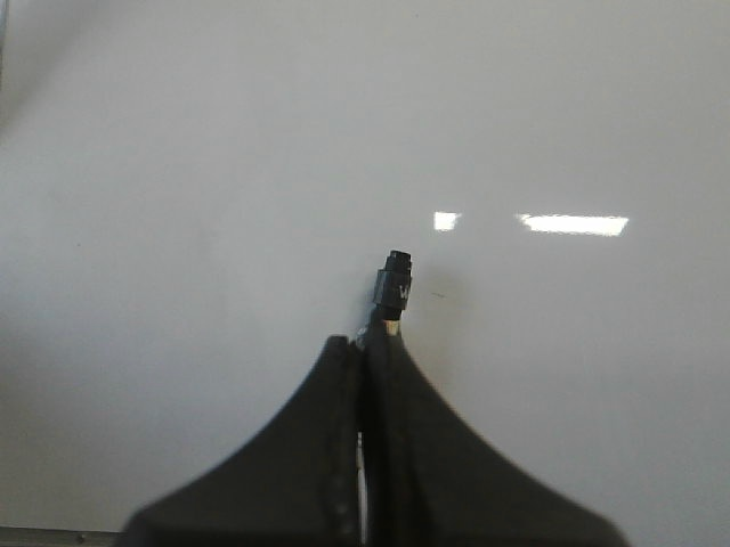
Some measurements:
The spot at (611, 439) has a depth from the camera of 0.347 metres.
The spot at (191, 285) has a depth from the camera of 0.366 metres.
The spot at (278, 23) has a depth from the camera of 0.375 metres.
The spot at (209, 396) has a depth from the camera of 0.363 metres.
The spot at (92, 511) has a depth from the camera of 0.366 metres.
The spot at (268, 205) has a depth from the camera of 0.366 metres.
